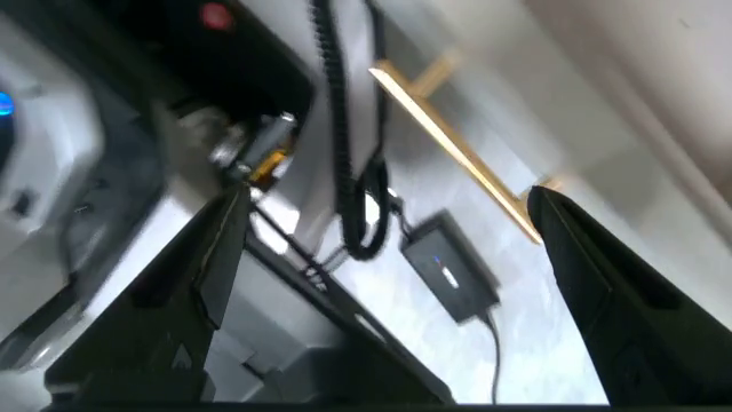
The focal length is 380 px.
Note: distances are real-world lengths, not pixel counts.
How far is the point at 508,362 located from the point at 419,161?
517 millimetres

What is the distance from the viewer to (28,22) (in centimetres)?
23.3

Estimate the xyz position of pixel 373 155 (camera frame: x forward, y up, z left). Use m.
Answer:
(0.444, 0.059, -0.012)

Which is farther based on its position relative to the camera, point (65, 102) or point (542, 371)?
point (542, 371)

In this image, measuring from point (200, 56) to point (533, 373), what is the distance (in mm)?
893

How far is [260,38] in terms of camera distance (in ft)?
1.340

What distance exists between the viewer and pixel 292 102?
1.450ft

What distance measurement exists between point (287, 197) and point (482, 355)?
63.6 centimetres

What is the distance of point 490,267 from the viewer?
744mm

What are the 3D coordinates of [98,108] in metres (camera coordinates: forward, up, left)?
(0.234, 0.061, 0.168)

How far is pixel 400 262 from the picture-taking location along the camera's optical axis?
782mm

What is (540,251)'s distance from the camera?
71.5 cm

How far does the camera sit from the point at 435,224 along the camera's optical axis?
717mm

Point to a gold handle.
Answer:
[458,155]

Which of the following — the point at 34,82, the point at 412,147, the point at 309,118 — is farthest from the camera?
the point at 412,147

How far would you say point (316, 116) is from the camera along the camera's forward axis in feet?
1.365

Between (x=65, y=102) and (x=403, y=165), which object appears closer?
(x=65, y=102)

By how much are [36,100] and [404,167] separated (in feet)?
1.766
